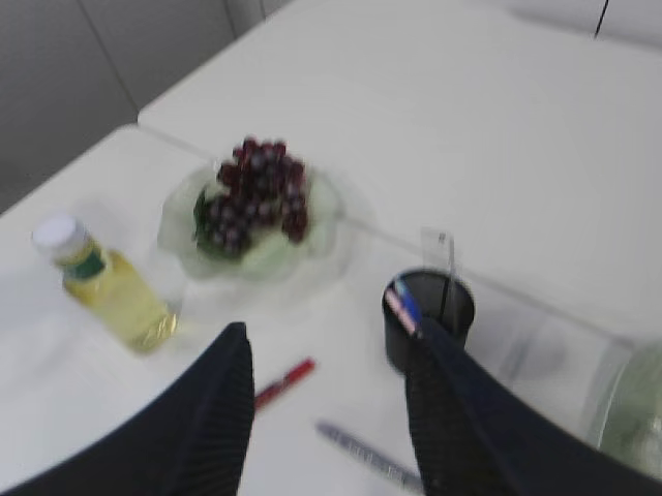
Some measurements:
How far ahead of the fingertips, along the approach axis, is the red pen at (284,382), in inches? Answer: Estimated 12.3 inches.
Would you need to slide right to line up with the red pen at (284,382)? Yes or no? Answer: no
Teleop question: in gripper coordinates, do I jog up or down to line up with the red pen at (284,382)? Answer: The gripper should go down.
